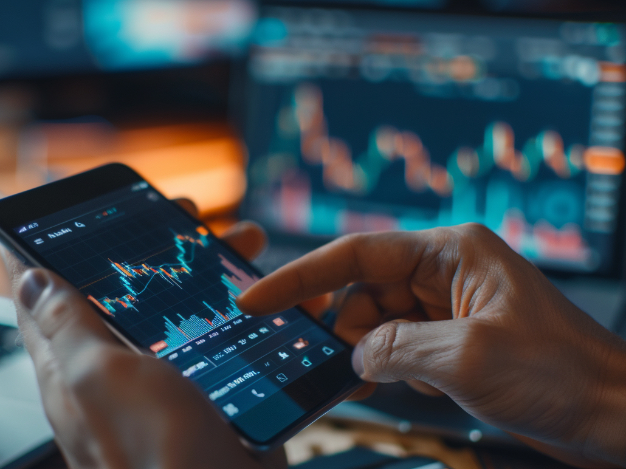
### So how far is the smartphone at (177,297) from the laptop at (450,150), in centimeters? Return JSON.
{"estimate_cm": 22.3}

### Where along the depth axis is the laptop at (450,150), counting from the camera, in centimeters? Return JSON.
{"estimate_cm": 48.9}

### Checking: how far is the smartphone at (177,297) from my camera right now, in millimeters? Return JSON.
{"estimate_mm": 330}

